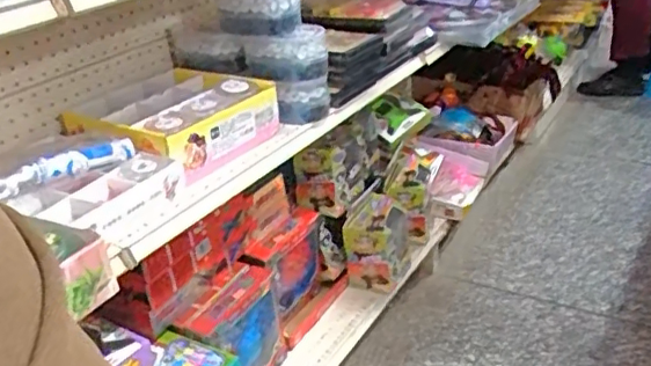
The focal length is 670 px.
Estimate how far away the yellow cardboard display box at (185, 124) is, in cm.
107.4
